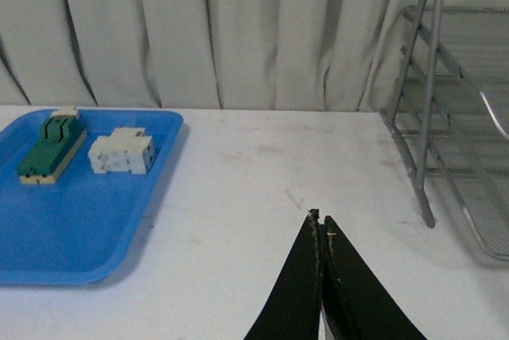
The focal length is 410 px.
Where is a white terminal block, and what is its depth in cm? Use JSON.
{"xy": [127, 149], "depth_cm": 53.6}
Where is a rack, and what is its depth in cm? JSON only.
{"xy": [494, 113], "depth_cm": 34.7}
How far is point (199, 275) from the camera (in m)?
0.42
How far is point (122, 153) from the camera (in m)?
0.54
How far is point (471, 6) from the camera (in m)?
0.59
